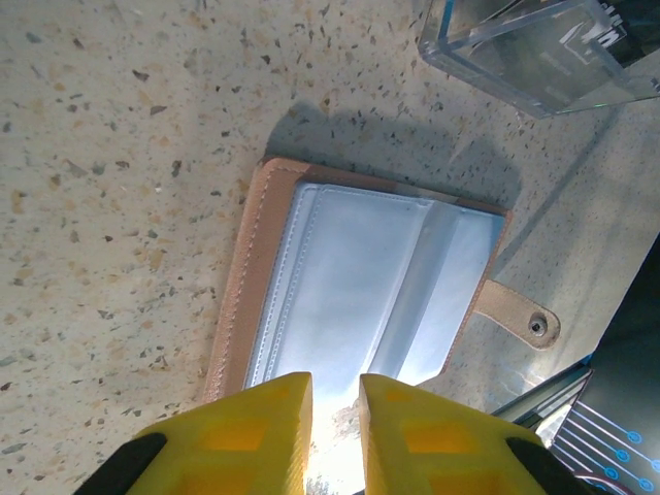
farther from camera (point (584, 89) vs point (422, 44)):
point (584, 89)
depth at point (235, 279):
11.9 centimetres
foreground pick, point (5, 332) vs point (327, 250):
point (5, 332)
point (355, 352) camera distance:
16.3 centimetres
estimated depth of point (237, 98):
10.1 centimetres
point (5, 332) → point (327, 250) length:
8.4 centimetres
